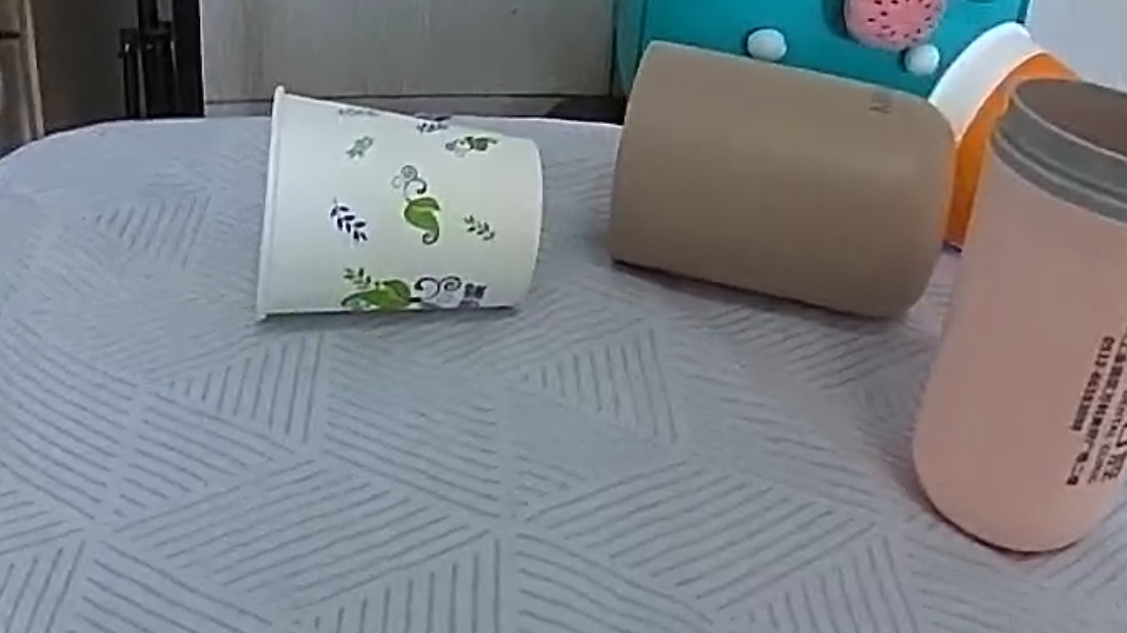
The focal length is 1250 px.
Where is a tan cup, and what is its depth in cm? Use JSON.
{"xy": [773, 181], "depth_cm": 37.3}
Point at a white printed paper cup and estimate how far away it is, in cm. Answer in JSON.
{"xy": [384, 211], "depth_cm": 35.1}
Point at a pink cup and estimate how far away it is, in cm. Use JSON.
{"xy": [1099, 211], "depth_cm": 24.8}
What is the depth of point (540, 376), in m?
0.363
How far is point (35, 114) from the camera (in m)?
1.123
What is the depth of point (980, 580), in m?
0.302
